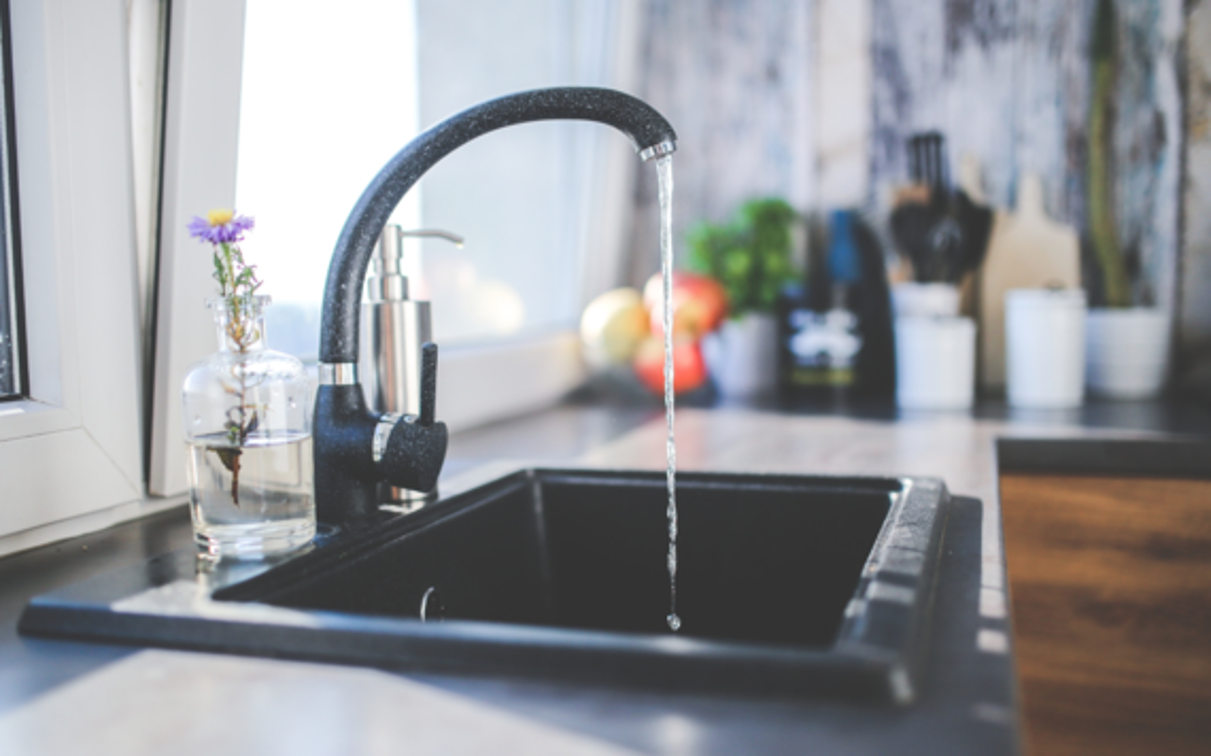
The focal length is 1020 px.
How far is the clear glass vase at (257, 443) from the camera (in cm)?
68.3
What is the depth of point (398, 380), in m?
0.893
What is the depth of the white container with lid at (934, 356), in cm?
174.9
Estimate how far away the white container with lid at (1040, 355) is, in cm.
171.9
